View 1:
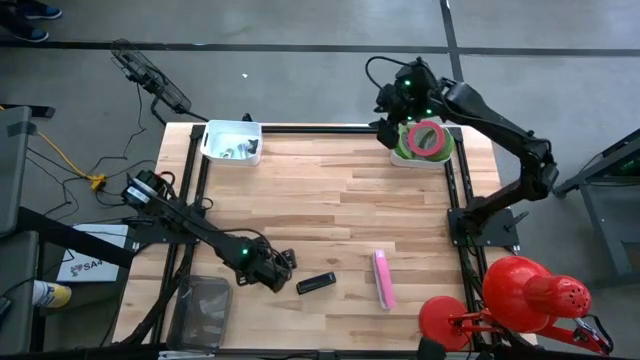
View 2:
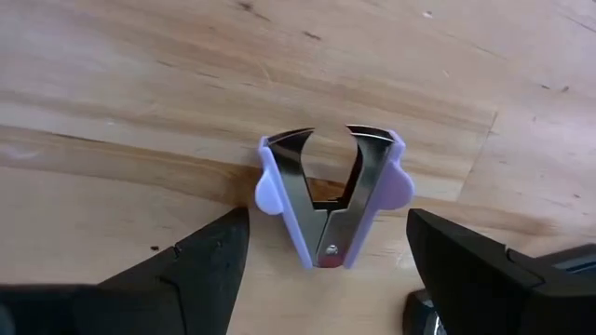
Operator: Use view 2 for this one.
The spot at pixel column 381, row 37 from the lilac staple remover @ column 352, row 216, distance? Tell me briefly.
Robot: 60mm
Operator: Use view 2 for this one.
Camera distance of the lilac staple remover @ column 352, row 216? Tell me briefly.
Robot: Roughly 102mm.
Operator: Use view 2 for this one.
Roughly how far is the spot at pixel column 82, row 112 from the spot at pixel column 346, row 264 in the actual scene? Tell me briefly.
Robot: approx 100mm
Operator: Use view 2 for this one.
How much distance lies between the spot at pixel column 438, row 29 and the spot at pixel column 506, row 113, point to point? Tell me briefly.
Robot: The distance is about 51mm.
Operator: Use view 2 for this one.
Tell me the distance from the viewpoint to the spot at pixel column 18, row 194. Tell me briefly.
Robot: It's roughly 91mm from the lens.
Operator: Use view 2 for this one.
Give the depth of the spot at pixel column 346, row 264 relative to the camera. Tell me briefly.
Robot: Roughly 114mm.
